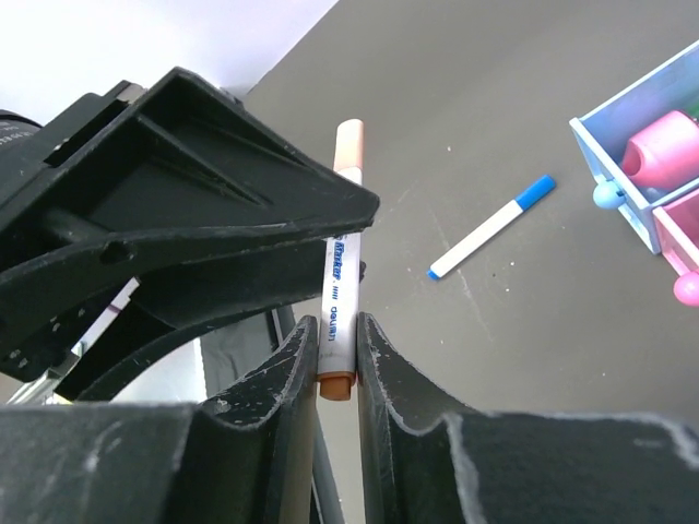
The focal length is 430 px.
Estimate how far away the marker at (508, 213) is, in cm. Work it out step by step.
Actual size ≈ 12.3 cm
Edge pixels: (429, 275), (552, 179)
Size in the image = sqrt((552 - 429)^2 + (275 - 179)^2) = 156 px
Depth = focal length * actual size / size in the image = 430 * 12.3 / 156 = 33.9 cm
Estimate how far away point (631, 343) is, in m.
0.276
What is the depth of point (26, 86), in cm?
62.9
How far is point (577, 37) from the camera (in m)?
0.352
